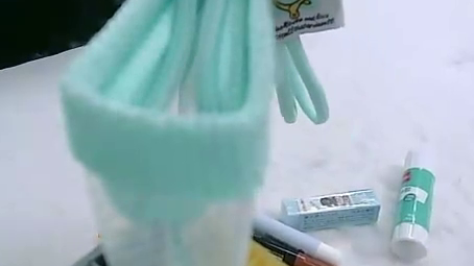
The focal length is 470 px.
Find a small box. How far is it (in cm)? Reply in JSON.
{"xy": [354, 207], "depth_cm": 28.6}
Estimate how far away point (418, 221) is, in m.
0.268
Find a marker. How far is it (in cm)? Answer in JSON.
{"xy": [294, 238], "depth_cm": 28.4}
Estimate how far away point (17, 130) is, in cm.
38.7
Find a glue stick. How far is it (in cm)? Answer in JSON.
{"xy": [407, 242], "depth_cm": 26.3}
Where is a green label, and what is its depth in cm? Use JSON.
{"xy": [415, 209], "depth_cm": 27.6}
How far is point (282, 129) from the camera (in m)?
0.363
